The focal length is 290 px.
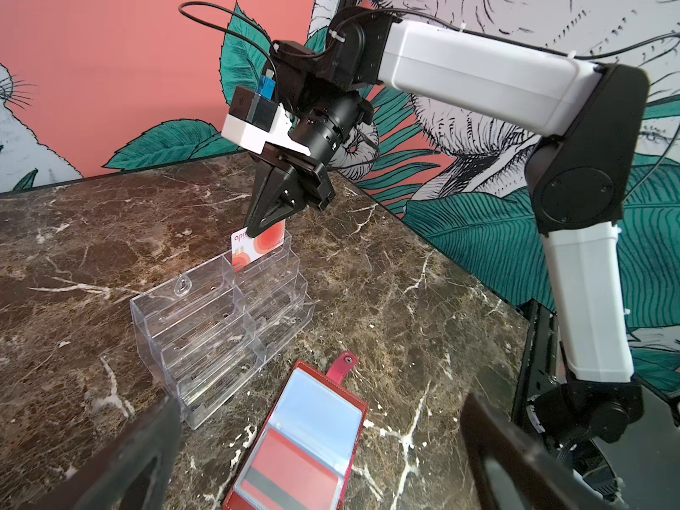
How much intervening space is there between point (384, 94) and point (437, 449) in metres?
0.698

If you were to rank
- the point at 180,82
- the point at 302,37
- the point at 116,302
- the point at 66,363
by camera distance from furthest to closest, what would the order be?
1. the point at 302,37
2. the point at 180,82
3. the point at 116,302
4. the point at 66,363

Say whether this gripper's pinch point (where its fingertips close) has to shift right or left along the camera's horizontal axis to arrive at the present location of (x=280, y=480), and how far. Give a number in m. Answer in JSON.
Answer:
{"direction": "left", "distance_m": 0.050}

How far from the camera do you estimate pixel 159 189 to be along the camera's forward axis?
0.484 metres

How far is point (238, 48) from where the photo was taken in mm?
556

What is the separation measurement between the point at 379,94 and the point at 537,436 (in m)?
0.712

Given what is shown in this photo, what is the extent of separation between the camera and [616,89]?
0.226m

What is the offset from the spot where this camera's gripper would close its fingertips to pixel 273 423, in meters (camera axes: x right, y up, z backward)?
(-0.065, -0.123, -0.217)

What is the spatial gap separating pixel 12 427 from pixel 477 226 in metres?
0.807

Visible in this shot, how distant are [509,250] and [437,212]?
7.07 inches

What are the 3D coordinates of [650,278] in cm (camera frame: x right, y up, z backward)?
(57.7, -4.0, -58.5)

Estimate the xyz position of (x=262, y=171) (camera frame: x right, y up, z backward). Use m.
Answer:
(-0.089, 0.089, -0.314)

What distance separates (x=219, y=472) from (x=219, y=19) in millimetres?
647

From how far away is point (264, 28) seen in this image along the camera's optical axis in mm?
574

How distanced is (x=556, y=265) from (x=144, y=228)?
54.2 cm

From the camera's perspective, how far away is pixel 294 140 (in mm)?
320

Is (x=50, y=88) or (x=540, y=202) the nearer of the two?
(x=540, y=202)

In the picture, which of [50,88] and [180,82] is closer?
[50,88]

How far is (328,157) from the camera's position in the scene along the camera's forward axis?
33.8 cm

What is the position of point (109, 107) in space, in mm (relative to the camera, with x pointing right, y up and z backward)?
(-381, 227, -435)

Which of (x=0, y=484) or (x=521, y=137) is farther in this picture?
(x=521, y=137)

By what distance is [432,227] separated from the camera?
2.546ft

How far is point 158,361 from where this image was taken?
29.2cm

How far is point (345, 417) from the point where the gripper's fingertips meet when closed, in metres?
0.286

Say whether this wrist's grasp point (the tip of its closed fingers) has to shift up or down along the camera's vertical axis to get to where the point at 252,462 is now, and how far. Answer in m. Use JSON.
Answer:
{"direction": "down", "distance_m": 0.142}

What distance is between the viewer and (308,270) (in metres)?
0.496

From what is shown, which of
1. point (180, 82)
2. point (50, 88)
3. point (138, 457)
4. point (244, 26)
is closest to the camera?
point (138, 457)
